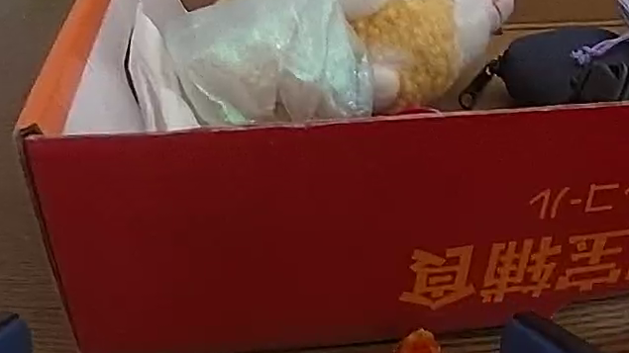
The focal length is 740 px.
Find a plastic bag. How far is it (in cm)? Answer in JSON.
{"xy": [275, 52], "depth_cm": 20.4}
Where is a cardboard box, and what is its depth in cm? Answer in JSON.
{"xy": [221, 240], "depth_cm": 16.9}
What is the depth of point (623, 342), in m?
0.184
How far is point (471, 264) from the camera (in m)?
0.178
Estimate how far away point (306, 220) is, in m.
0.167
